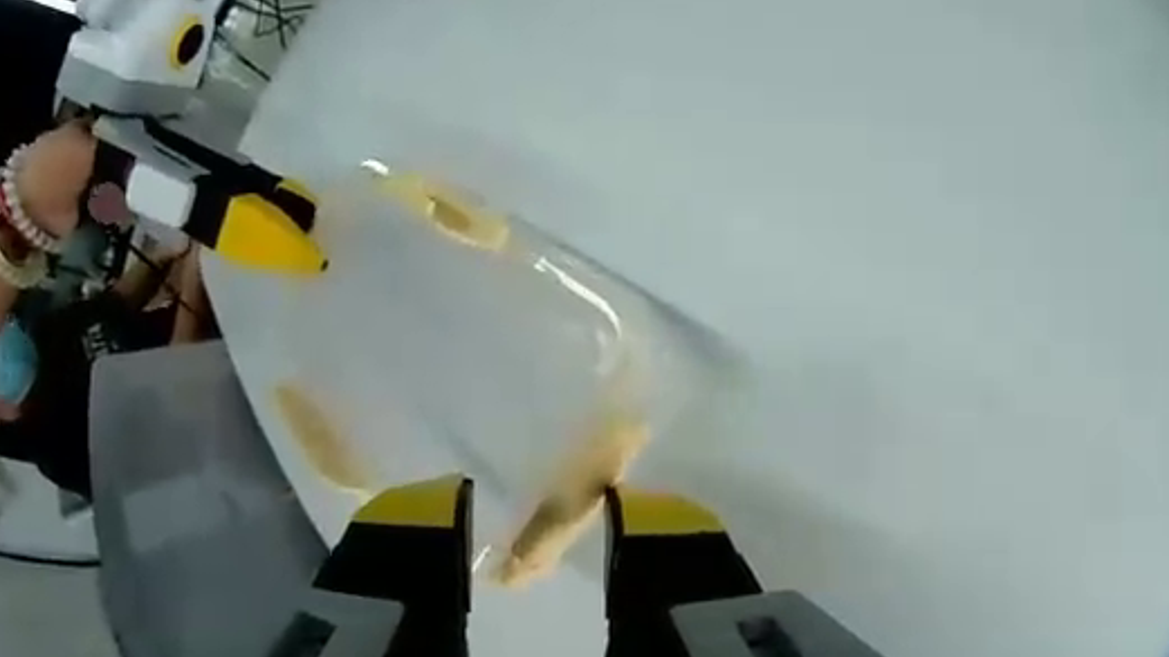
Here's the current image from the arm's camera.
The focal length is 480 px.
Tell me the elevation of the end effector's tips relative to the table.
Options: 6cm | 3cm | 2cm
6cm
